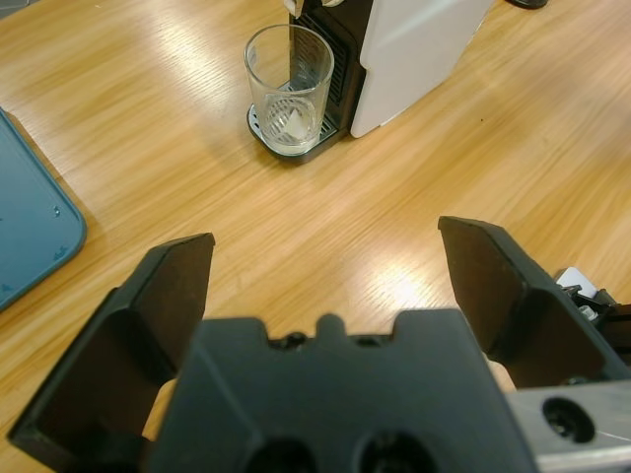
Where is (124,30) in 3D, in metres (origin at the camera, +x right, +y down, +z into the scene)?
(-0.246, -0.281, 0.356)

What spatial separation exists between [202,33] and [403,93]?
0.874 feet

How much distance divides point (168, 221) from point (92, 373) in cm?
26.4

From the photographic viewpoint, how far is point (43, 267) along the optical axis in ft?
0.883

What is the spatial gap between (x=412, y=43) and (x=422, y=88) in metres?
0.109

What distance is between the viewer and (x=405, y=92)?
1.087 feet

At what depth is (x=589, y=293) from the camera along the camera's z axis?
32.3 centimetres

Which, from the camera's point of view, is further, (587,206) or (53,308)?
(587,206)

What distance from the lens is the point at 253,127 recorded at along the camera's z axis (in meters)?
0.310

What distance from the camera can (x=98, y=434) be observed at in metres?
0.062

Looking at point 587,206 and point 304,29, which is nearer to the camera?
point 304,29

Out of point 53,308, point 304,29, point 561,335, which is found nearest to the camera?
point 561,335

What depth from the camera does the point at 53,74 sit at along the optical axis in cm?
32.8

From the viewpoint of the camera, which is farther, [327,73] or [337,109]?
[337,109]

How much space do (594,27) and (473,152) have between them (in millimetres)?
401

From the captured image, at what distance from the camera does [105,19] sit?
1.173 ft

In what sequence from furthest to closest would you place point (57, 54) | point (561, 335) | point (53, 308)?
1. point (57, 54)
2. point (53, 308)
3. point (561, 335)

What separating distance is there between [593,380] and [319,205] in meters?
0.283

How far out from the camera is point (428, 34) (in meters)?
0.262

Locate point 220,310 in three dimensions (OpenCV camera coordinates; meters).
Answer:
(-0.098, 0.053, 0.281)

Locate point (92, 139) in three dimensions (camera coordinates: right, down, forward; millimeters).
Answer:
(-247, -125, 312)

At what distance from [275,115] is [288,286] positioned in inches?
6.22

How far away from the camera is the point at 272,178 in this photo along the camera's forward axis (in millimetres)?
325
